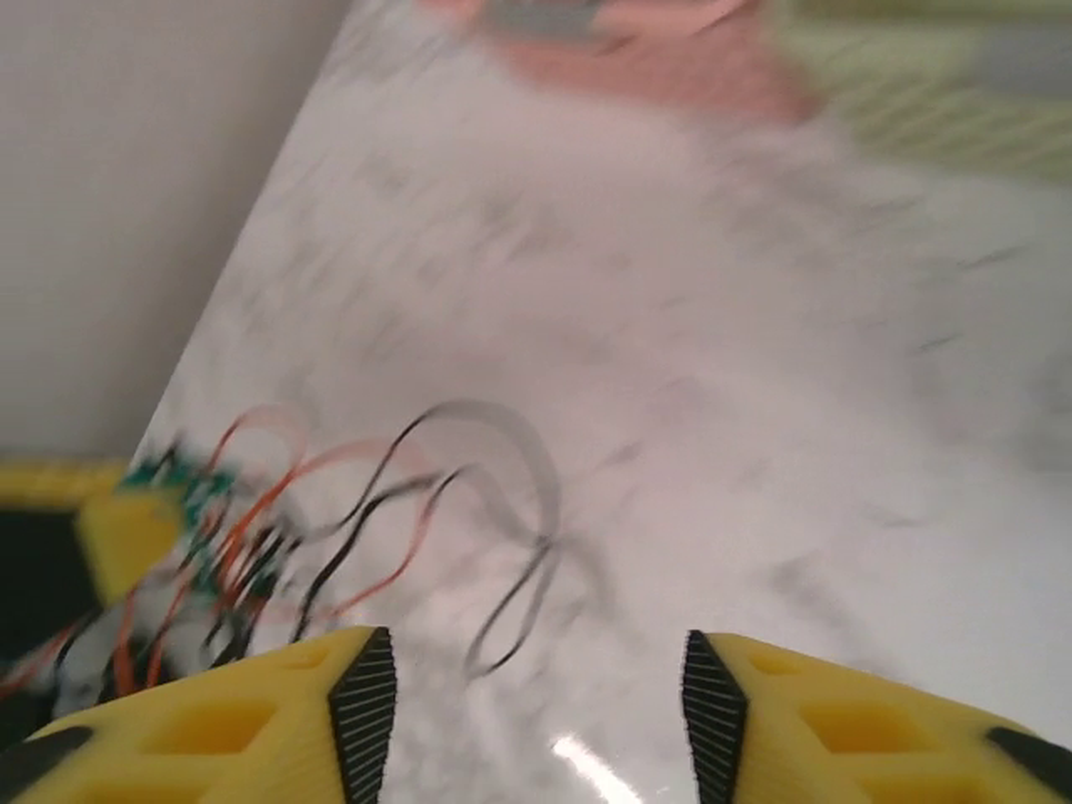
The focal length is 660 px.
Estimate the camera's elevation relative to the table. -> approximately 0.249 m
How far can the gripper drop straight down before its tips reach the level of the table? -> approximately 0.169 m
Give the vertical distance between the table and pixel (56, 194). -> approximately 0.121 m
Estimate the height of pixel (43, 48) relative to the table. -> approximately 0.165 m
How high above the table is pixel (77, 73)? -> approximately 0.141 m
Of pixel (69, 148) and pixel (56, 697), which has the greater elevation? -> pixel (69, 148)
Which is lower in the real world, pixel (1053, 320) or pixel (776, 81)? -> pixel (1053, 320)
